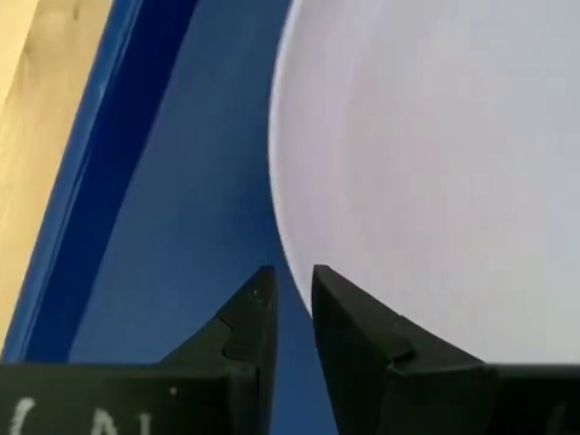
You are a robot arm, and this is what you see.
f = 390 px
1. what is distance of the spot at column 575, row 121 to the camera
A: 15.2 centimetres B: 47.8 centimetres C: 27.0 centimetres
A: 15.2 centimetres
2. For this image, determine the depth of the spot at column 264, row 173.
A: 16.8 centimetres B: 5.2 centimetres C: 7.6 centimetres D: 11.3 centimetres
A: 16.8 centimetres
3. dist the spot at column 197, row 309 to the spot at column 264, row 173?
A: 14.8 centimetres B: 7.0 centimetres
B: 7.0 centimetres
4. What distance separates the spot at column 562, row 244 from the spot at column 88, row 311?
A: 8.4 centimetres B: 20.7 centimetres C: 13.2 centimetres D: 32.4 centimetres
B: 20.7 centimetres
